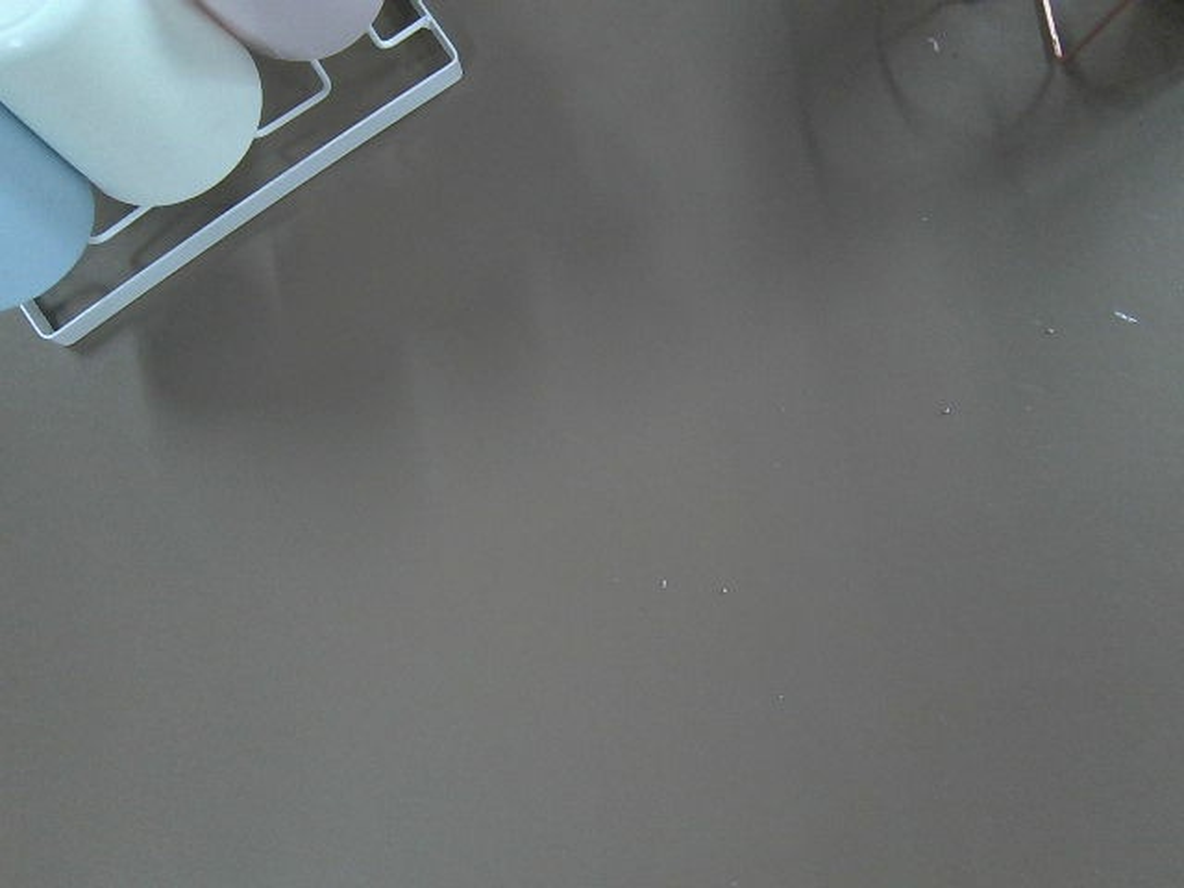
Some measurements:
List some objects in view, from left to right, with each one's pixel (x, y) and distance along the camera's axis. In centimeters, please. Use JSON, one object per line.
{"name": "blue cup", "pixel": [47, 208], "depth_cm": 30.0}
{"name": "white cup", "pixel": [154, 102], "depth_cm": 28.1}

